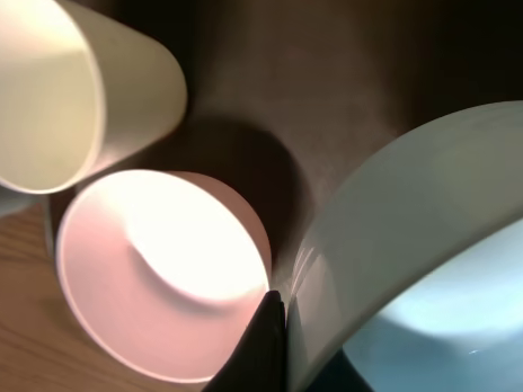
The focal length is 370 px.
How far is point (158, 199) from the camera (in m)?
0.210
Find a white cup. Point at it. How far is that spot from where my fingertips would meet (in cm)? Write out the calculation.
Where the fingertips would meet: at (284, 321), depth: about 9.5 cm
White cup: at (109, 106), depth: about 13.5 cm
Forward = object depth - fingertip depth = 13.5 - 9.5 = 4.0 cm
Right of the fingertips: about -6.5 cm
Down from the fingertips: about -6.5 cm
Straight-line distance = sqrt(forward^2 + right^2 + down^2) = sqrt(4.0^2 + (-6.5)^2 + (-6.5)^2) = 10.0 cm
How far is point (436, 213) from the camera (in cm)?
6.6
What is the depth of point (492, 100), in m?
0.175
